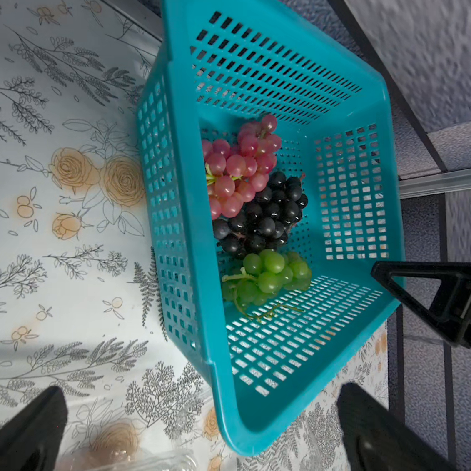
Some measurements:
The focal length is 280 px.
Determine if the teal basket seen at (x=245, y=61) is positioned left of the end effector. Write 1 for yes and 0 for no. 0
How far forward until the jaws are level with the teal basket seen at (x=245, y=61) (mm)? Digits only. 200
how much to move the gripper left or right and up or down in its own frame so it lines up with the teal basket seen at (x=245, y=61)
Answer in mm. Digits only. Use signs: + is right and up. 38, 105
